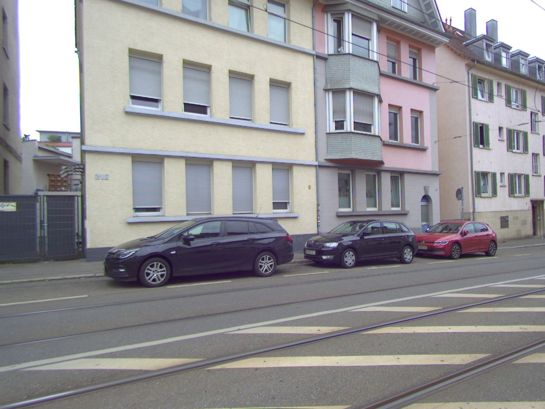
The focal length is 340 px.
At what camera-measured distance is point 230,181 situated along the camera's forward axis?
12417 millimetres

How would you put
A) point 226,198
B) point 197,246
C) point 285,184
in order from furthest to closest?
point 285,184 > point 226,198 > point 197,246

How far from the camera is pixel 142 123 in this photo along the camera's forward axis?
10851mm

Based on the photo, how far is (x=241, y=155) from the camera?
12.5 meters

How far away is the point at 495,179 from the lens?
70.6 feet

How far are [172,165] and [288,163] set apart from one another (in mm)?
4789

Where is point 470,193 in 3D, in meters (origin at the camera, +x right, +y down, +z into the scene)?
(11.99, -0.62, 20.10)

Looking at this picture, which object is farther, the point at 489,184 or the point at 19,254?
the point at 489,184

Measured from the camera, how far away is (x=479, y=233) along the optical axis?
13777 mm

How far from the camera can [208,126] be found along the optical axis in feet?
39.4

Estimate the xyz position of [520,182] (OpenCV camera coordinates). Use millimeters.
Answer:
(17491, -1511, 23271)

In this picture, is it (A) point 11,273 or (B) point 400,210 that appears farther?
(B) point 400,210

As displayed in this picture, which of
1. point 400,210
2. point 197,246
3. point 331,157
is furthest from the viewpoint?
point 400,210

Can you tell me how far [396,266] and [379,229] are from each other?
4.41 ft

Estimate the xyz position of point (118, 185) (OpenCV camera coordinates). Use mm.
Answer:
(-4740, -561, 10439)

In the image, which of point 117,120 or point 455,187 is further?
point 455,187

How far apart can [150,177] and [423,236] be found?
1040cm

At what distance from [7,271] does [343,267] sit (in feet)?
28.0

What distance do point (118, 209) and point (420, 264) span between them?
9386 millimetres

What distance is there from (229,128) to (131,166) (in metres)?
3.64

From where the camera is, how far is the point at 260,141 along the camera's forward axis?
1304 cm

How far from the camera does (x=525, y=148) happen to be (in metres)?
23.6

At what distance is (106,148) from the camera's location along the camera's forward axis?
10.2 metres
